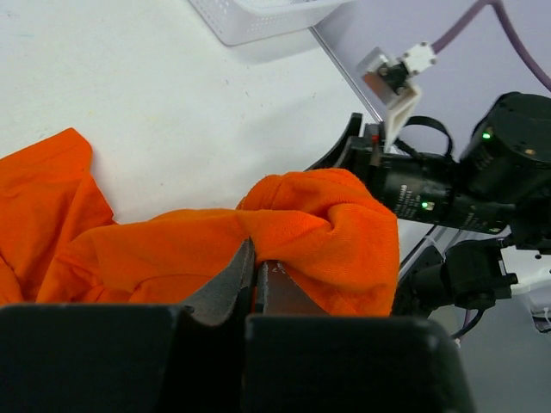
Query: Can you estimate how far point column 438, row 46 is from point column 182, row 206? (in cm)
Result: 58.1 centimeters
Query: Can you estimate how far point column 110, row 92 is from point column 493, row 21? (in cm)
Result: 63.0 centimeters
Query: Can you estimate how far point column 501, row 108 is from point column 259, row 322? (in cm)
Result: 25.2 centimeters
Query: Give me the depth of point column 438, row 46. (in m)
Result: 0.645 meters
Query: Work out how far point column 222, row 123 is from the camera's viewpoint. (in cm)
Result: 49.5 centimeters
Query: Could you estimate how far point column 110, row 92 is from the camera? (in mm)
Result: 424 millimeters
